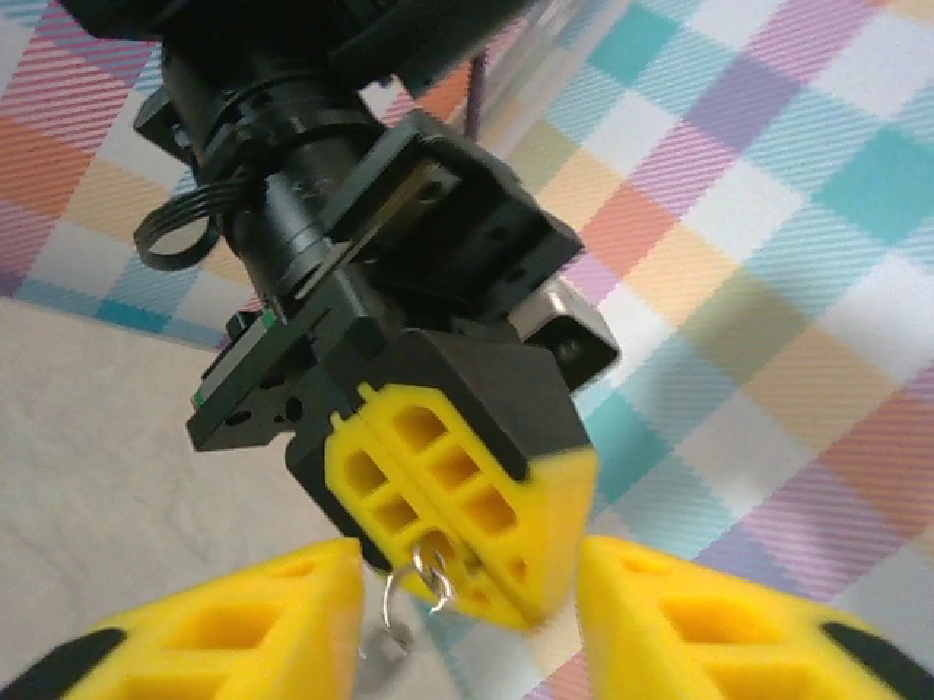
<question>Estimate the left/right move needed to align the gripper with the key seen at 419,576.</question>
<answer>Left 1.1 centimeters</answer>
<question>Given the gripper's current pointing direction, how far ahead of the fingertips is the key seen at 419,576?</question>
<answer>2.5 centimeters</answer>
